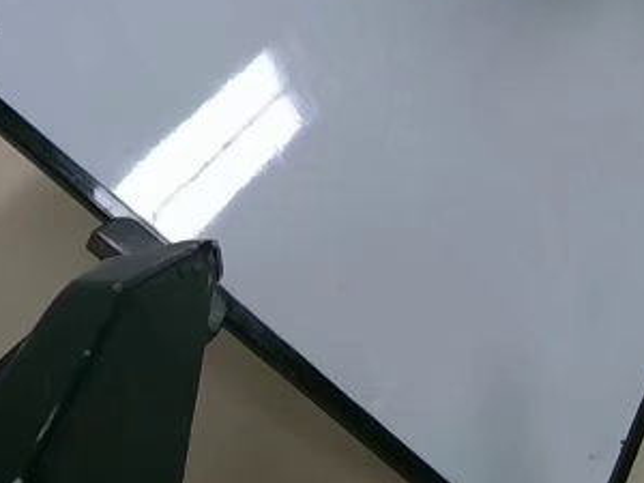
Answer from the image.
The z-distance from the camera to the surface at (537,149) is 241 millimeters.
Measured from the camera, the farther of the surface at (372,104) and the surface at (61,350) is the surface at (372,104).
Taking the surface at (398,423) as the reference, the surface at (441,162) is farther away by 32 millimeters.
